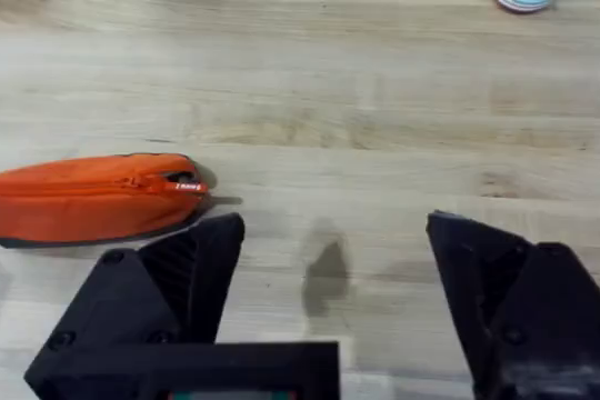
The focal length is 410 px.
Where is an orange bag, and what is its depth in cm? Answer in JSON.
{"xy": [99, 199], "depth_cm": 35.0}
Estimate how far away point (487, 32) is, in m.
0.46
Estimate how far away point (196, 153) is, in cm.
44.6
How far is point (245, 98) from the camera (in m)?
0.46
